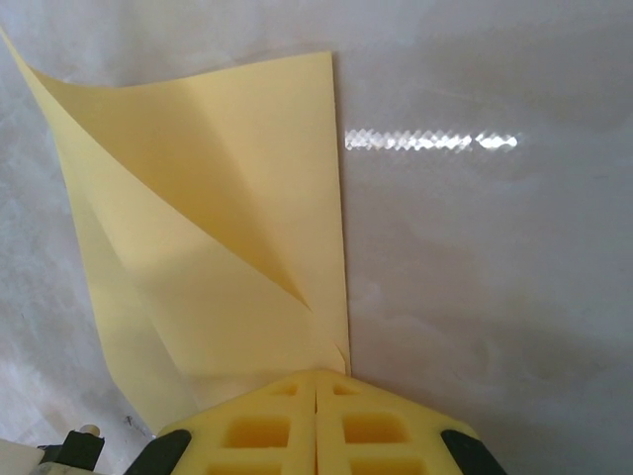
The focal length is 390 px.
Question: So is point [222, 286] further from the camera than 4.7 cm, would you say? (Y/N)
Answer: Y

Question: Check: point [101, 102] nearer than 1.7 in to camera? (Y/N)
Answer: N

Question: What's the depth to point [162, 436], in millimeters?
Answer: 62 mm

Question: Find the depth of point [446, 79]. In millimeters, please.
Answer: 61 mm

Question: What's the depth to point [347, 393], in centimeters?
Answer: 8 cm

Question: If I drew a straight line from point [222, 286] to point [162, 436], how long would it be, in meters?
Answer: 0.04 m

